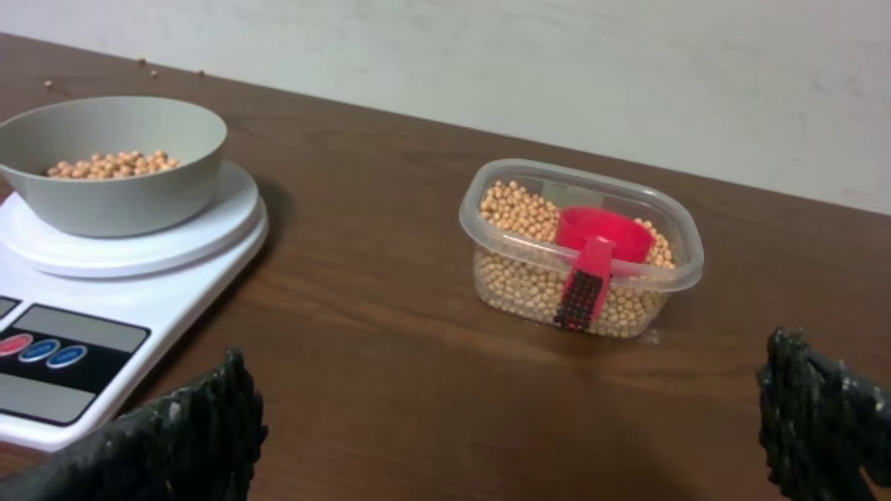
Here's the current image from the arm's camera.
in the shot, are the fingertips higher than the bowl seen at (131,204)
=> No.
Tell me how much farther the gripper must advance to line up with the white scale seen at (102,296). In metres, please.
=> The white scale: 0.162m.
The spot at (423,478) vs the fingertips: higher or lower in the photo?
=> In the photo, the spot at (423,478) appears lower than the fingertips.
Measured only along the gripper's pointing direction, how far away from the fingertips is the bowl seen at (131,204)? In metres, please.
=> Close to 0.183m.
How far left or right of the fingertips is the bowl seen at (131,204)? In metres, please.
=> 0.204m to the left.
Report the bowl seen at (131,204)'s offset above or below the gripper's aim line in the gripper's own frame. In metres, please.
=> The gripper should go 0.039m down.
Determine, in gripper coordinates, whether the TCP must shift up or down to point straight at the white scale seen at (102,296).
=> The gripper should go down.
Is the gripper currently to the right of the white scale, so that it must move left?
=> yes
